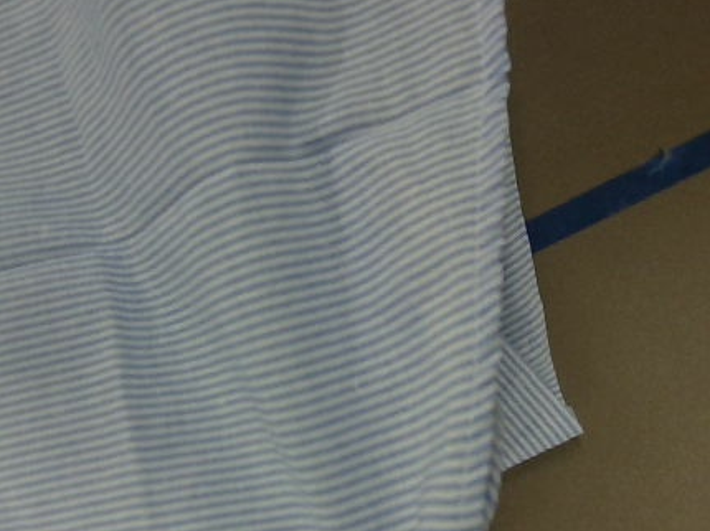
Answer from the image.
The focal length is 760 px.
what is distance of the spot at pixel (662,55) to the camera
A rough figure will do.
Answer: The distance from the camera to the spot at pixel (662,55) is 0.22 m.
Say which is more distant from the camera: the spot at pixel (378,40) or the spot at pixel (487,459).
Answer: Between the spot at pixel (378,40) and the spot at pixel (487,459), the more distant from the lens is the spot at pixel (378,40).
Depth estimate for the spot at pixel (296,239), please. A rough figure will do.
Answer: From where the picture was taken, the spot at pixel (296,239) is about 0.21 m away.
